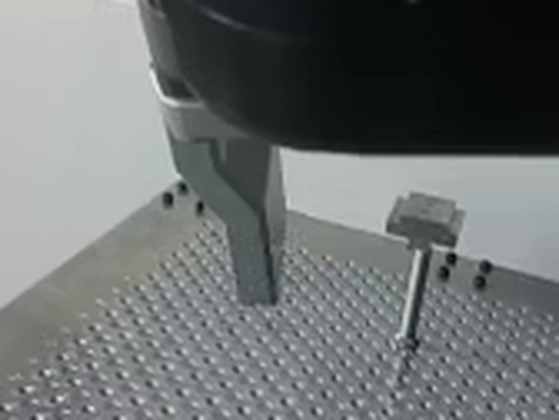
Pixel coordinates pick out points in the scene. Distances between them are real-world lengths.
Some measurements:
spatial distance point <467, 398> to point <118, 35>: 0.859 meters
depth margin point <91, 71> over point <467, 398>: 0.744 meters
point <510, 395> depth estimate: 0.653 meters
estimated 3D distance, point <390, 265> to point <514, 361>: 0.147 meters
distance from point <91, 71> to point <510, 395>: 0.893 meters
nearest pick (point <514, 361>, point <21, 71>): point <514, 361>
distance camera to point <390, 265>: 0.804 meters
